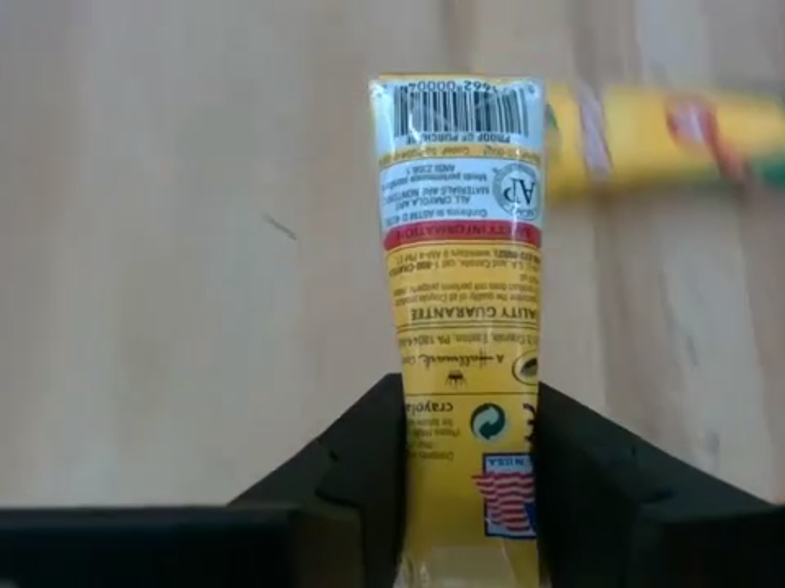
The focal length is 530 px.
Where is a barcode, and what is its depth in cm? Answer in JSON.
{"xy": [460, 111], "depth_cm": 8.4}
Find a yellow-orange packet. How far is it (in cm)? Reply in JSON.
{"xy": [458, 245], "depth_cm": 8.2}
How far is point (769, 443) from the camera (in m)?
0.155
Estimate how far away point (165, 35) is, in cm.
20.3
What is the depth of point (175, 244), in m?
0.184
